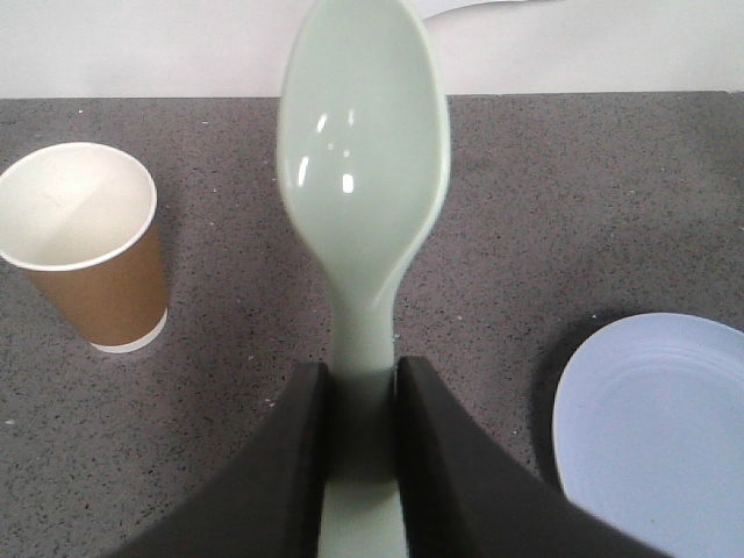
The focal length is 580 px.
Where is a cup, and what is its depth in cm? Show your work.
Location: (78, 202)
Edges: (69, 143), (92, 342)
Span in pixels = sqrt((92 - 69)^2 + (342 - 143)^2) = 200 px
Real span ≈ 12.9 cm
Depth = focal length * real span / span in pixels = 580 * 12.9 / 200 = 37.4 cm
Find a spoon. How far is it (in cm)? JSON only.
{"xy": [363, 144], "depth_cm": 13.4}
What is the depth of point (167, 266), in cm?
44.9
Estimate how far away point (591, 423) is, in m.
0.40
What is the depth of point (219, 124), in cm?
54.3
